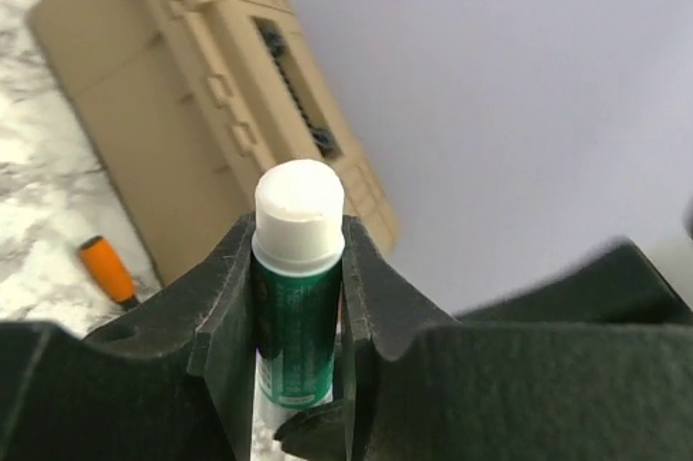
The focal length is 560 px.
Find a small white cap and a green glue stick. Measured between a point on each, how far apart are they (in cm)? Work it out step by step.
Small white cap: pixel (300, 194), depth ≈ 10.9 cm
Green glue stick: pixel (297, 242), depth ≈ 10.9 cm
Gap in the image plane ≈ 0.9 cm
Depth gap = 10.9 - 10.9 = 0.0 cm
Distance = √(gap in the image plane² + depth gap²) = √(0.9² + 0.0²) = 0.9 cm
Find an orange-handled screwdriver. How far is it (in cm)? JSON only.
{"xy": [99, 256], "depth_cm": 50.5}
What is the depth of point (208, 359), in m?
0.08
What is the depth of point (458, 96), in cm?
75.5
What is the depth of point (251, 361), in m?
0.12
